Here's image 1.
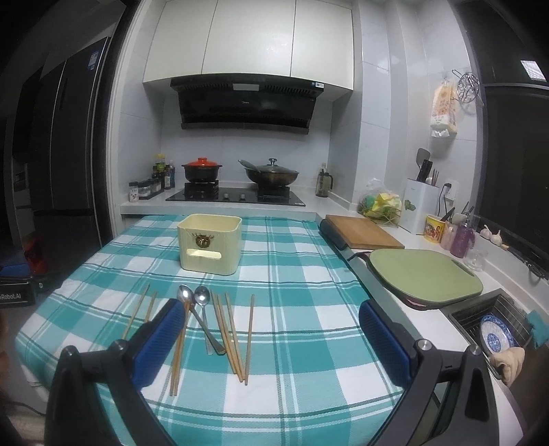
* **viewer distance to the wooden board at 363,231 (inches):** 28.2
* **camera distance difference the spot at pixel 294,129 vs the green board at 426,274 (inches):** 34.9
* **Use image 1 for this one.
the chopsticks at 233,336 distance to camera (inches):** 13.8
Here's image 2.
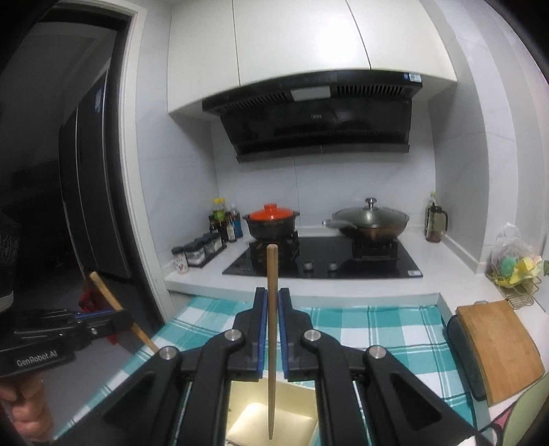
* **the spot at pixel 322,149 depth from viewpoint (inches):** 36.6
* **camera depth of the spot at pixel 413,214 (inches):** 37.4
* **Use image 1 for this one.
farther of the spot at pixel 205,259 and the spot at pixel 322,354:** spot at pixel 205,259
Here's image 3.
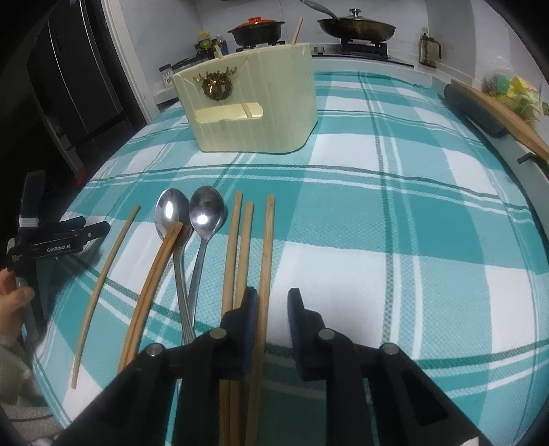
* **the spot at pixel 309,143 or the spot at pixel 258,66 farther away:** spot at pixel 309,143
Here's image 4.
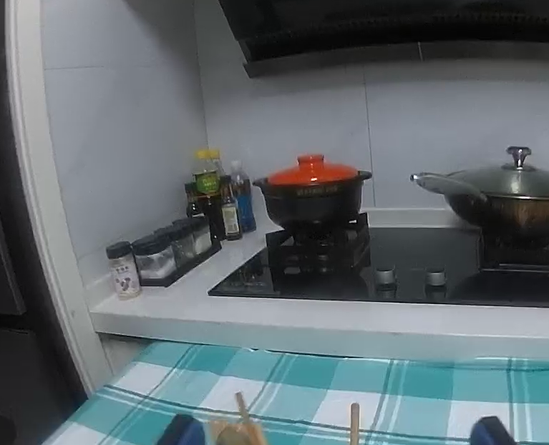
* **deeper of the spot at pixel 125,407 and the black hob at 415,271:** black hob at 415,271
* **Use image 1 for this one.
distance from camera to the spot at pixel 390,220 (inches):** 36.7
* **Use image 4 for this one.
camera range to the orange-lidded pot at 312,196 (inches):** 33.8
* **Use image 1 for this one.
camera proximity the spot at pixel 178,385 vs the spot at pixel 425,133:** spot at pixel 178,385
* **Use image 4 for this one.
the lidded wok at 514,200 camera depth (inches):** 25.3
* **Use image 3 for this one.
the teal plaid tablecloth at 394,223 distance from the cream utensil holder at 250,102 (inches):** 7.2
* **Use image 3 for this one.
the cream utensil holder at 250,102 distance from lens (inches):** 7.4
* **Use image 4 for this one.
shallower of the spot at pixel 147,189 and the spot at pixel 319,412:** spot at pixel 319,412
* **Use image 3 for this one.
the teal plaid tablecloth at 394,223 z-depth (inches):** 5.9
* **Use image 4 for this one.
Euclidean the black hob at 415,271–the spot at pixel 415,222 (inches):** 13.6
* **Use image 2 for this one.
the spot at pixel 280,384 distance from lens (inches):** 10.8
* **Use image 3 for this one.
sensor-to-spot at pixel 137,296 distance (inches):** 5.9
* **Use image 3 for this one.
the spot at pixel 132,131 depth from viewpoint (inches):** 28.7
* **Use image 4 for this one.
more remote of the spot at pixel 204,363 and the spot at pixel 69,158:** spot at pixel 69,158
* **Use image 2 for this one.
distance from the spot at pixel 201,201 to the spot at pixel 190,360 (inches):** 42.8
